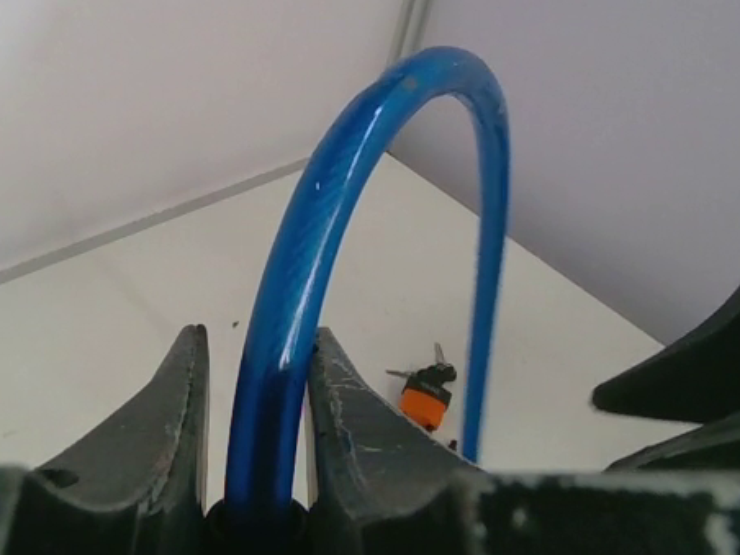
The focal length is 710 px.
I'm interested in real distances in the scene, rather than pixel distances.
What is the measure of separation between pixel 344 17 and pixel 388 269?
12.99 inches

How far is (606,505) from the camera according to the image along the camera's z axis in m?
0.04

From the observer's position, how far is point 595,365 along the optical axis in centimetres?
82.5

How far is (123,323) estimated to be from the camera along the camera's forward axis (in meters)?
0.70

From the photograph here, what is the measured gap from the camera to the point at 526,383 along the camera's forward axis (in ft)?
2.56

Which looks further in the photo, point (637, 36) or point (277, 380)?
point (637, 36)

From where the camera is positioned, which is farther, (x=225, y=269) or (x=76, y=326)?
(x=225, y=269)

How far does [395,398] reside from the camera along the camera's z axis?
0.72 meters

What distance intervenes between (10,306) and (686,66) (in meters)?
0.76

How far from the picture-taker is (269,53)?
0.84m

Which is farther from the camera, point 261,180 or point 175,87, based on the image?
point 261,180

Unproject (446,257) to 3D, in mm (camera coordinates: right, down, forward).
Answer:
(92, -25, 910)

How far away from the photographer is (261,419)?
110mm

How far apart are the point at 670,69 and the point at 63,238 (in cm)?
70.3

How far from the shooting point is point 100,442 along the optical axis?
0.08 meters

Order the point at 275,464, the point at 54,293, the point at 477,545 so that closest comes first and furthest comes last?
the point at 477,545 < the point at 275,464 < the point at 54,293

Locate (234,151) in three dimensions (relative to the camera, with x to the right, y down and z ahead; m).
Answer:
(-0.177, -0.164, 0.894)

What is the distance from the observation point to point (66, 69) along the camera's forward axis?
642 mm

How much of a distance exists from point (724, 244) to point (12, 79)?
0.78 meters

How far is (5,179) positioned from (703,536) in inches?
29.27

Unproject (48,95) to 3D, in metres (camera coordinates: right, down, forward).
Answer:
(-0.314, -0.178, 0.645)

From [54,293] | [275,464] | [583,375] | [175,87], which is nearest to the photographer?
[275,464]

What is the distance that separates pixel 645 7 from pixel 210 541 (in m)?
0.85
